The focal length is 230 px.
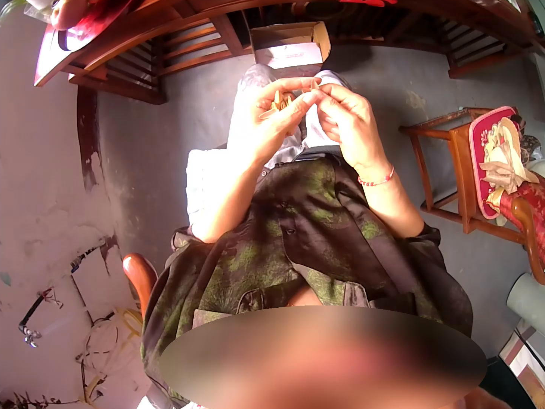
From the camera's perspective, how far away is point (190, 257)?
31.4cm

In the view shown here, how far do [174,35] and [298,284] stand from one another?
126.3cm

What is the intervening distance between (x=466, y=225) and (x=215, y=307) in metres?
0.878

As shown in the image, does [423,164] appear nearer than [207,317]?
No

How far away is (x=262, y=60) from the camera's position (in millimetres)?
720

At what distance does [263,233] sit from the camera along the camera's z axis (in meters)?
0.319

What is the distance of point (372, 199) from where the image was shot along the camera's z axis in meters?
0.322

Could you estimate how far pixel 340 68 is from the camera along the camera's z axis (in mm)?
883

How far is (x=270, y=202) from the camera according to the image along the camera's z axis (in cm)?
38.9

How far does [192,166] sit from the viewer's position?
2.064 ft

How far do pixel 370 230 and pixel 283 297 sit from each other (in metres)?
0.157

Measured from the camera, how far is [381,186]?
11.13 inches

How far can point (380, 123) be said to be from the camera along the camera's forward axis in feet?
3.094

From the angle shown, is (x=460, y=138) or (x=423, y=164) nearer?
(x=460, y=138)

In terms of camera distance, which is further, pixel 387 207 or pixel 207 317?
pixel 387 207

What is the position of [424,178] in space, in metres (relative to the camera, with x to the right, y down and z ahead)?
(0.683, -0.111, 0.867)

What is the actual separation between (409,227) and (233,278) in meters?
0.268

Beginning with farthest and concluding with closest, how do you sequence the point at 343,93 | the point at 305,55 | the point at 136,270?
the point at 305,55 → the point at 136,270 → the point at 343,93

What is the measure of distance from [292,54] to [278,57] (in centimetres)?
5.5

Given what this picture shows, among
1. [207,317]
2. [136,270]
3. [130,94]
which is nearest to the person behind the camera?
[207,317]

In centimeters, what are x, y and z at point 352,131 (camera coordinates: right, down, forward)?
(9.3, -8.5, 24.8)

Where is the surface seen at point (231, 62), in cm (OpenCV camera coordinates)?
(-21.1, -70.6, 97.6)

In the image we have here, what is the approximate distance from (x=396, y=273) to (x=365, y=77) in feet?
3.280
